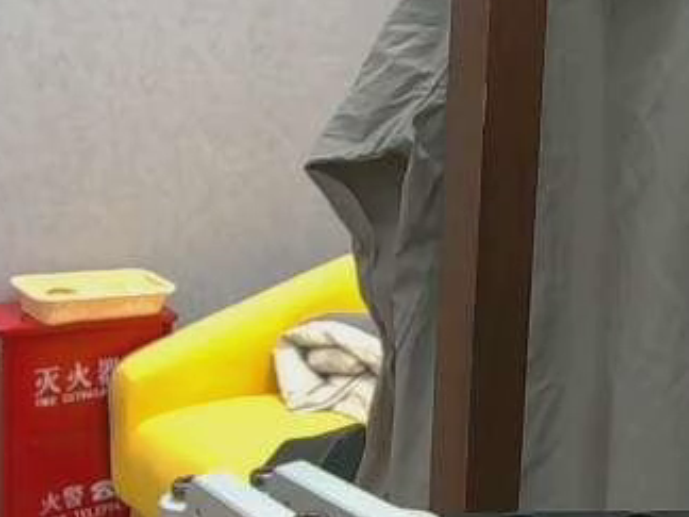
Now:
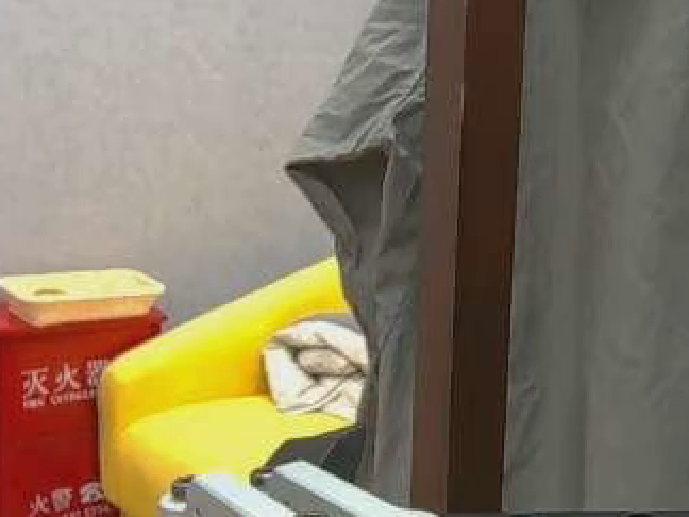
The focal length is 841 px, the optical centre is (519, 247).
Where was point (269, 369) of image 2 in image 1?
[279, 368]
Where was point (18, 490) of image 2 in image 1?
[29, 487]
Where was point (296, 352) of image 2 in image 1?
[306, 351]
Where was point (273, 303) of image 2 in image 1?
[283, 302]
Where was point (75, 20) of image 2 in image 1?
[88, 21]
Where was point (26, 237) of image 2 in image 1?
[38, 236]
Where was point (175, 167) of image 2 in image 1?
[185, 167]
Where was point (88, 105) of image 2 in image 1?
[100, 105]
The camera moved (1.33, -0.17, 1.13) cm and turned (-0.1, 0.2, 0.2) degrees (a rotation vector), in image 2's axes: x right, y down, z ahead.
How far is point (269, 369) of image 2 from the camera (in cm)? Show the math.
In image 1: (279, 368)
Lens distortion: small
Corrected for the turn = (279, 368) rotated by (0.1, -0.2, -0.2) degrees = (276, 367)
Disparity in x = 276 - 269 = 7 px, too small to triangulate
Estimated depth ≈ 183.1 cm
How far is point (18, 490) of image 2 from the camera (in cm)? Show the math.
In image 1: (29, 487)
Lens distortion: small
Corrected for the turn = (29, 487) rotated by (0.1, -0.2, -0.2) degrees = (26, 488)
Disparity in x = 26 - 18 = 8 px, too small to triangulate
Estimated depth ≈ 168.8 cm
